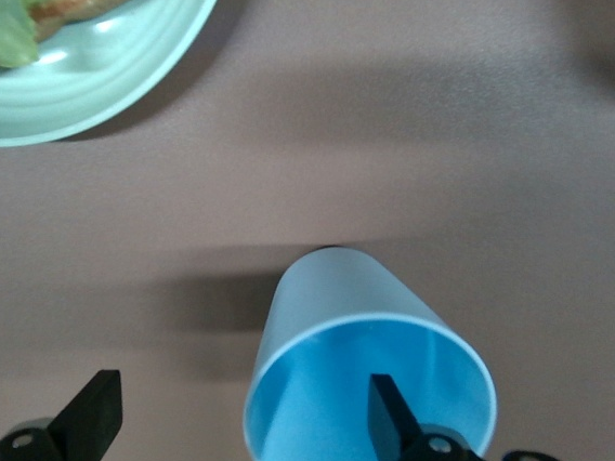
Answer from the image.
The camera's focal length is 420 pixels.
For alignment with the small tapered light-blue plastic cup at pixel (303, 416), would you move the gripper left or right?
=> right
Homework: in the wrist camera image, how far above or below the gripper axis is the small tapered light-blue plastic cup at pixel (303, 416)?
=> down: 0.4 inches
